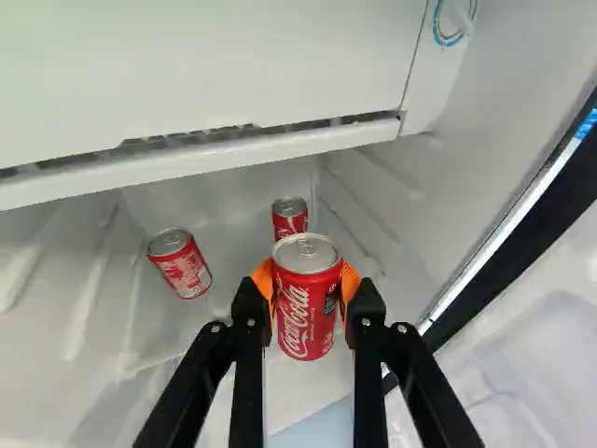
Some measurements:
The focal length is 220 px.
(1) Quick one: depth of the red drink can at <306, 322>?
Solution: 7.3 inches.
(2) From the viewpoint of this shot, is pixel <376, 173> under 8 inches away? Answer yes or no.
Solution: No.
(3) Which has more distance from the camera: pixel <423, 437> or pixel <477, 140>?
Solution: Pixel <477, 140>.
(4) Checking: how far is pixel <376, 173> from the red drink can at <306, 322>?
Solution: 9.1 inches.
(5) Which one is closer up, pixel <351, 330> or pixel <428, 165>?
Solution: Pixel <351, 330>.
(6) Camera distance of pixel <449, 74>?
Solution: 7.2 inches.
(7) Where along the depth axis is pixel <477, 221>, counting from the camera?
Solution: 8.3 inches.
